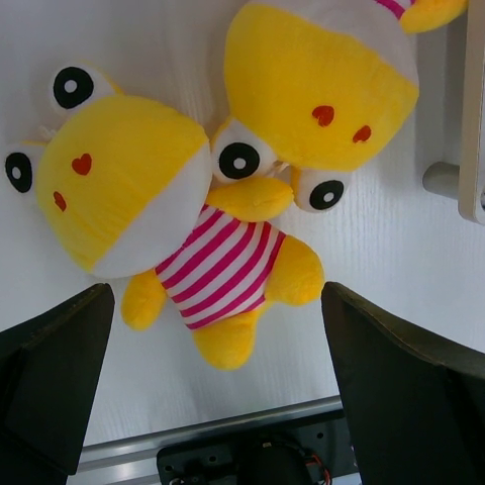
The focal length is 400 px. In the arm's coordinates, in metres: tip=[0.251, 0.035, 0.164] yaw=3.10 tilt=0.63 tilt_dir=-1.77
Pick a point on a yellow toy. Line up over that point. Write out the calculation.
Yellow toy: pixel (189, 237)
Spot straight below the gripper: (201, 240)
Error right in the image ≈ -0.007 m
Error up in the image ≈ 0.001 m
Image right, in the arm's axes = (cos(yaw), sin(yaw)) = (cos(3.10), sin(3.10)) = (-0.999, 0.042)
Image up, in the arm's axes = (-sin(yaw), cos(yaw)) = (-0.042, -0.999)
Move = error right * image right + error up * image up = -0.007 * (-0.999, 0.042) + 0.001 * (-0.042, -0.999) = (0.007, -0.001) m
New position = tip + move = (0.251, 0.035) + (0.007, -0.001) = (0.258, 0.034) m
Distance to move = sqrt(0.007^2 + (-0.001)^2) = 0.007 m
Lined up before the move (within 0.02 m)? 0.007 < 0.02, so yes
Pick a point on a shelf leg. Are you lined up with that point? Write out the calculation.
Shelf leg: pixel (451, 181)
Spot straight below the gripper: (201, 240)
Error right in the image ≈ 0.183 m
Error up in the image ≈ 0.026 m
Image right, in the arm's axes = (cos(yaw), sin(yaw)) = (cos(3.10), sin(3.10)) = (-0.999, 0.042)
Image up, in the arm's axes = (-sin(yaw), cos(yaw)) = (-0.042, -0.999)
Move = error right * image right + error up * image up = 0.183 * (-0.999, 0.042) + 0.026 * (-0.042, -0.999) = (-0.184, -0.018) m
New position = tip + move = (0.251, 0.035) + (-0.184, -0.018) = (0.067, 0.017) m
Distance to move = sqrt((-0.184)^2 + (-0.018)^2) = 0.185 m
Lined up (within 0.02 m)? 0.185 >= 0.02, so no
